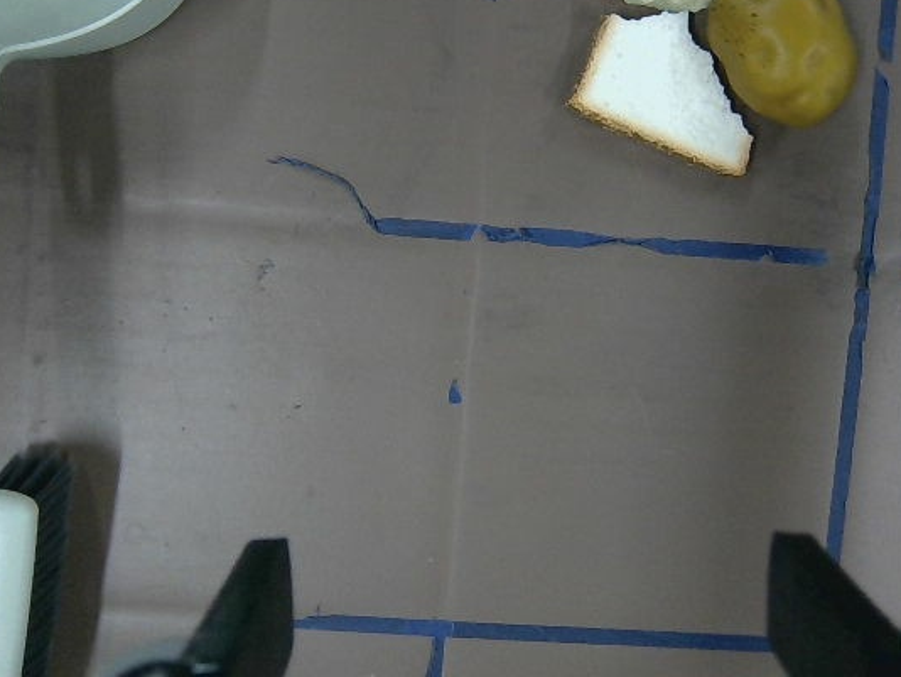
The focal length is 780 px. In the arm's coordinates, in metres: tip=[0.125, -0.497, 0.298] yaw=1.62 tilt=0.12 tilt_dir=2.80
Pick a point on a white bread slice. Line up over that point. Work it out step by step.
White bread slice: at (652, 86)
Spot straight below the gripper: (467, 372)
Offset right in the image ~ 0.107 m
Offset up in the image ~ 0.161 m
Image right, in the arm's axes = (cos(yaw), sin(yaw)) = (cos(1.62), sin(1.62)) = (-0.049, 0.999)
Image up, in the arm's axes = (-sin(yaw), cos(yaw)) = (-0.999, -0.049)
Move = offset right * image right + offset up * image up = 0.107 * (-0.049, 0.999) + 0.161 * (-0.999, -0.049) = (-0.166, 0.099) m
Target = tip + move = (0.125, -0.497) + (-0.166, 0.099) = (-0.041, -0.398) m
Length of the move = sqrt((-0.166)**2 + 0.099**2) = 0.193 m
Lined up to begin with (within 0.02 m)? 0.193 >= 0.02, so no
